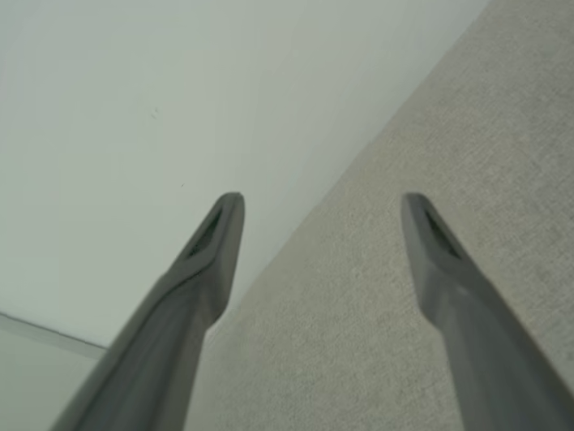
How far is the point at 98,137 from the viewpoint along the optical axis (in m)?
0.679

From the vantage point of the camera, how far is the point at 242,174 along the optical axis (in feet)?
2.285

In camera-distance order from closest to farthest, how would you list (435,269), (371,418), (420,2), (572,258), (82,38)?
(435,269) → (572,258) → (371,418) → (420,2) → (82,38)

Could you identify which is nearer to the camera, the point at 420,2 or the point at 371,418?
the point at 371,418

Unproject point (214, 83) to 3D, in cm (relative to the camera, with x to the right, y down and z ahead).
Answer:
(-11.0, -20.3, 60.0)

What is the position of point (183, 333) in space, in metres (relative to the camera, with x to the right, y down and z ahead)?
(-0.019, 0.021, 0.076)

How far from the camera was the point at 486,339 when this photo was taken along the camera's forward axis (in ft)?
0.219

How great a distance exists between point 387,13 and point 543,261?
0.447 metres

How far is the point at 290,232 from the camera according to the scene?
2.496 ft

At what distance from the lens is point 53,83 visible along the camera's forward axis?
0.627 m

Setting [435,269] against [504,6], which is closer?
[435,269]

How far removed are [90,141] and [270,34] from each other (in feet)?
1.187

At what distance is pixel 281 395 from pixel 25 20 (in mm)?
612

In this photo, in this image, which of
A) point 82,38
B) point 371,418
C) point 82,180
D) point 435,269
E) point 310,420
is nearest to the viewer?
point 435,269

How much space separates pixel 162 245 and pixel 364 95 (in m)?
0.494

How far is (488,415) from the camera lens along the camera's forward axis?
0.061 metres

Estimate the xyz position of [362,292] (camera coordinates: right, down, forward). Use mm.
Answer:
(59, 59, 308)

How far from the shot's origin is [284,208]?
733 millimetres

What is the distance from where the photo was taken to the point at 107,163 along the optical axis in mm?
708

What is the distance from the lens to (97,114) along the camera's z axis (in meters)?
0.652

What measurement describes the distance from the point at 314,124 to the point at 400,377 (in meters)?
0.457

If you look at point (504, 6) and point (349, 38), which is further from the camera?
point (349, 38)

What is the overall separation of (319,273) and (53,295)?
77.9cm
